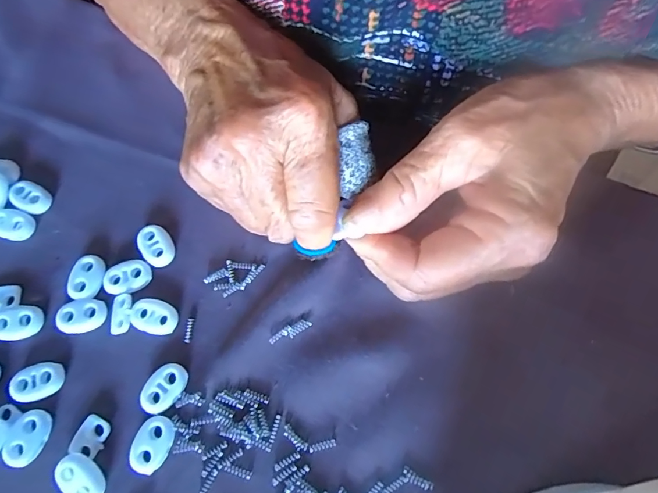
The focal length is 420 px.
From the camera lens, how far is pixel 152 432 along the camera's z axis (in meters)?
0.178

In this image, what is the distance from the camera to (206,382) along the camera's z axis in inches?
7.34

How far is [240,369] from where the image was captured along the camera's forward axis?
7.43 inches

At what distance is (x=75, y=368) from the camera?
18.9cm

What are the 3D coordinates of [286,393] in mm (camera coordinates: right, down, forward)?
(-19, 66, 188)

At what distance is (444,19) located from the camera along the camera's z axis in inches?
6.95

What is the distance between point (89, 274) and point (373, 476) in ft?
0.522

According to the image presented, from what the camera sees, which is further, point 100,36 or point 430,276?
point 100,36

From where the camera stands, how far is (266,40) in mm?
182

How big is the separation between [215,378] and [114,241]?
0.088 meters

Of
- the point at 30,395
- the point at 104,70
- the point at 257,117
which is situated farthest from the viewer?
the point at 104,70

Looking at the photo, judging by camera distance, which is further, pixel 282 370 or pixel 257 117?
pixel 282 370

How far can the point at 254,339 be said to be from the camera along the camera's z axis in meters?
0.191

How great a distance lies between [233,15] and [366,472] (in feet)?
0.688

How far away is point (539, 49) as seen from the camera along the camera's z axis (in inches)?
6.66

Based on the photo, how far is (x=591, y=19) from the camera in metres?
0.156

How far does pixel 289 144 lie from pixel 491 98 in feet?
0.257

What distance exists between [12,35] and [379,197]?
0.256 meters

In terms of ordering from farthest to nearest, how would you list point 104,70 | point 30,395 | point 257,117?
point 104,70 > point 30,395 > point 257,117

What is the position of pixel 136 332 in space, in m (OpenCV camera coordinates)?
(-0.090, 0.040, 0.193)

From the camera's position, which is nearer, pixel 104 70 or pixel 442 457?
pixel 442 457

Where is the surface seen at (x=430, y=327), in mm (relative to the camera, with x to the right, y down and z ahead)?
(47, 37, 197)

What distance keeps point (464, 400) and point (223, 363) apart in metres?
0.108
